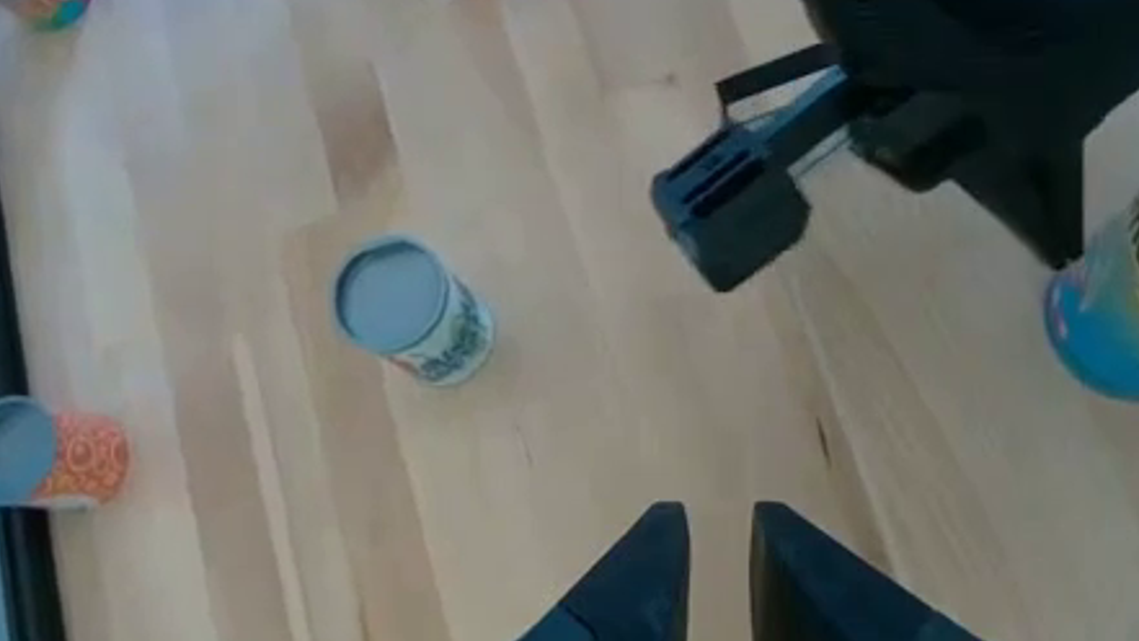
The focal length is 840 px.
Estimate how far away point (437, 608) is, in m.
0.488
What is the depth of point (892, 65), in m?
0.193
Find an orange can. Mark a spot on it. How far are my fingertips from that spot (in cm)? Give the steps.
Where the fingertips would meet: at (714, 538), depth ≈ 11.0 cm
Orange can: at (47, 458), depth ≈ 48.5 cm
Ahead = object depth - fingertip depth = 48.5 - 11.0 = 37.5 cm
Right of the fingertips ≈ -35.5 cm
Down from the fingertips ≈ 2.0 cm
Distance = √(ahead² + right² + down²) = √(37.5² + (-35.5)² + 2.0²) = 51.7 cm
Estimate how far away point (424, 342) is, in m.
0.444
